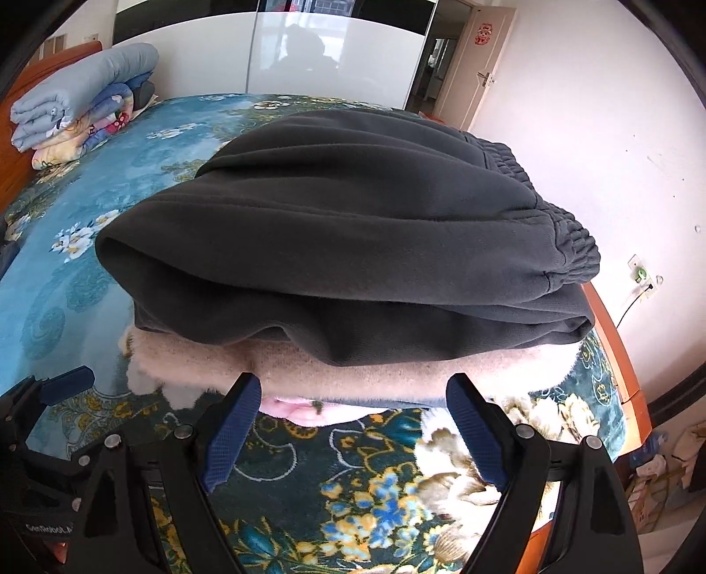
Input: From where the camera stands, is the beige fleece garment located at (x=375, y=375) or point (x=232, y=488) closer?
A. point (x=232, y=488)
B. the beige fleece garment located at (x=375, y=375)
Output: B
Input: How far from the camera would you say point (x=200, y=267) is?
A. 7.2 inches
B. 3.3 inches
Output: B
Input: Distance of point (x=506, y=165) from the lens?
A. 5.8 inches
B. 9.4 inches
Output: A
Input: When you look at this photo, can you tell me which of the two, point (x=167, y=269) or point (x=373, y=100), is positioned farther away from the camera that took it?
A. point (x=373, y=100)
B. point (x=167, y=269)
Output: A
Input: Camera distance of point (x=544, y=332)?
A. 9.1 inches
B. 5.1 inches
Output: B
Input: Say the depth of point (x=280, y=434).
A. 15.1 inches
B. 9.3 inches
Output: B
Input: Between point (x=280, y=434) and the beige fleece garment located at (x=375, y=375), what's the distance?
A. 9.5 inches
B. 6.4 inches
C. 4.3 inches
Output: B
